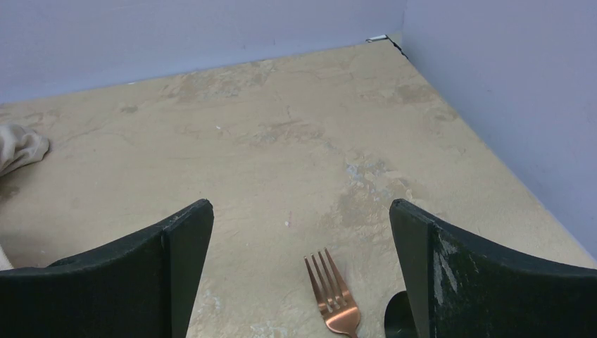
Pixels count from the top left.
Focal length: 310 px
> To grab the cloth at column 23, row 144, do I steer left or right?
left
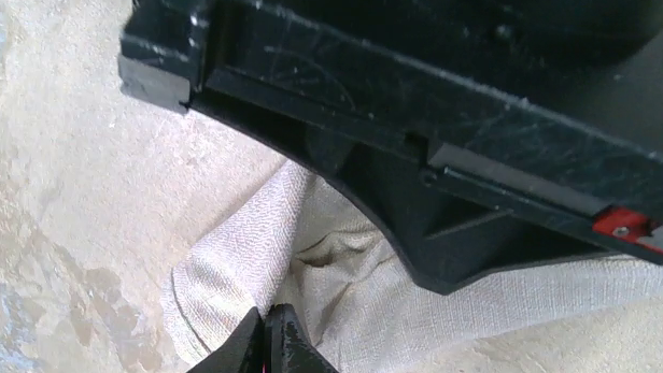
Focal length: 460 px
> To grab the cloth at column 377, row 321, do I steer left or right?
right
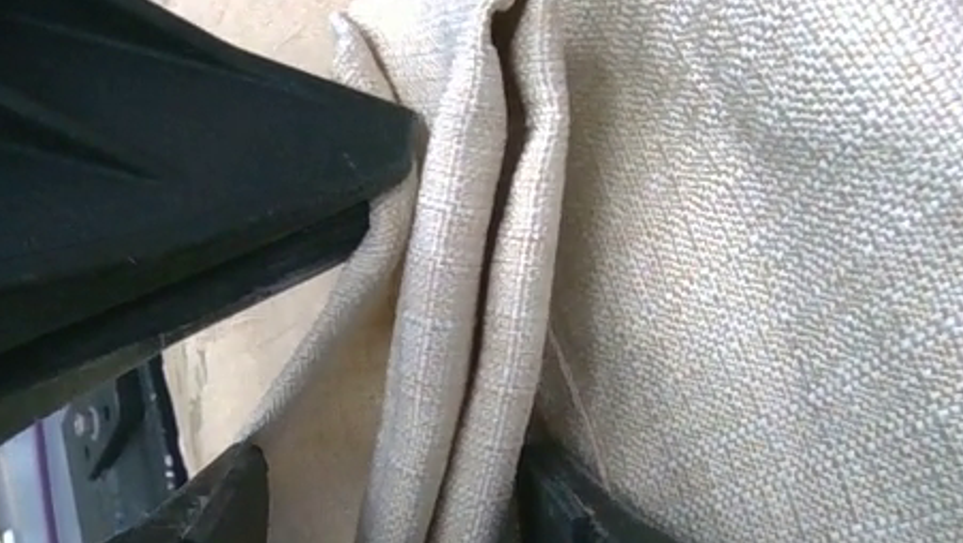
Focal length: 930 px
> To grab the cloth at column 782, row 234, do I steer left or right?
right
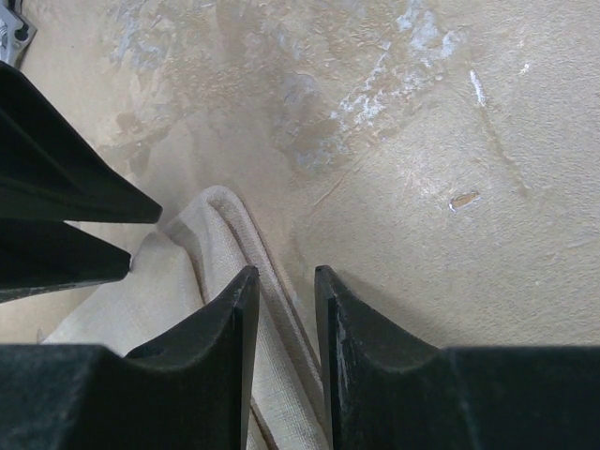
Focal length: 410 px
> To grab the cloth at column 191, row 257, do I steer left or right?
left
